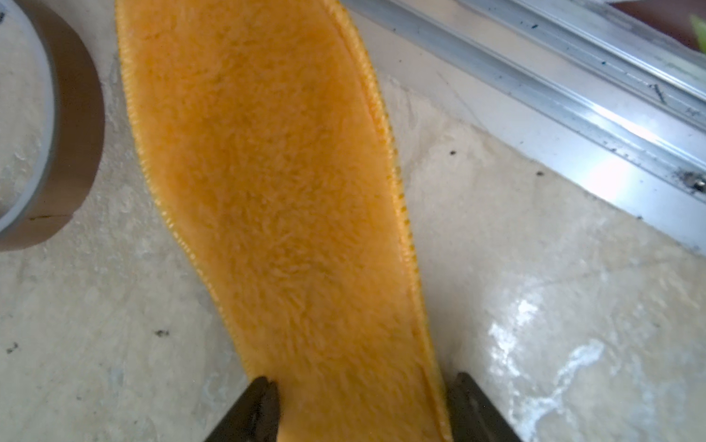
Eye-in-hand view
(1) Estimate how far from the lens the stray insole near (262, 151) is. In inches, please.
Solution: 3.8
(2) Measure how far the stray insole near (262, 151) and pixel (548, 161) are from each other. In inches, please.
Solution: 3.8
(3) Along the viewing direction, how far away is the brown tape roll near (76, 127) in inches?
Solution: 4.1
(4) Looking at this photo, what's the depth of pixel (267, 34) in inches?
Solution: 3.7
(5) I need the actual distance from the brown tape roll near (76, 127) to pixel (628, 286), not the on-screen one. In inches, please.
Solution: 7.0
